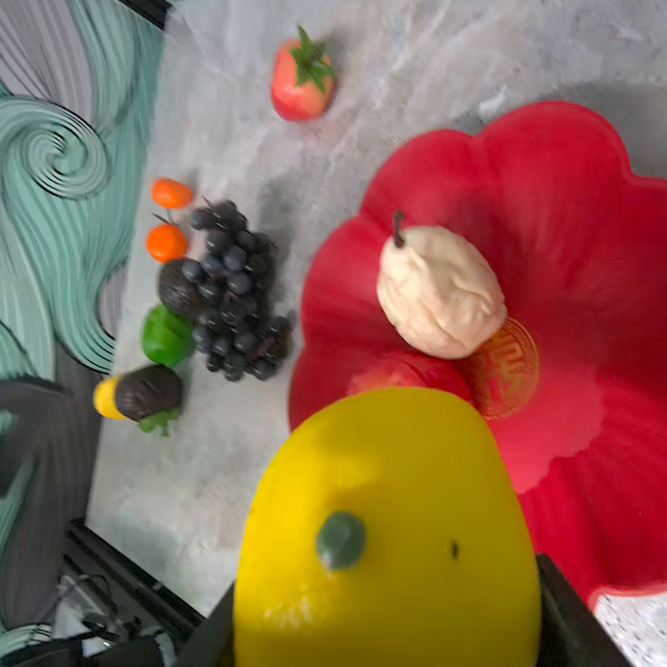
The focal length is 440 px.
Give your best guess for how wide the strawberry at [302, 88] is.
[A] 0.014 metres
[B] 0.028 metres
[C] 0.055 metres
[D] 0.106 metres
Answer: C
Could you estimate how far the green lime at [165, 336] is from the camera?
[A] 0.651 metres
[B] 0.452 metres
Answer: B
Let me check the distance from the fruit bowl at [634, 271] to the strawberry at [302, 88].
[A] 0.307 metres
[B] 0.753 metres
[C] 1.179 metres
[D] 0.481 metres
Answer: A
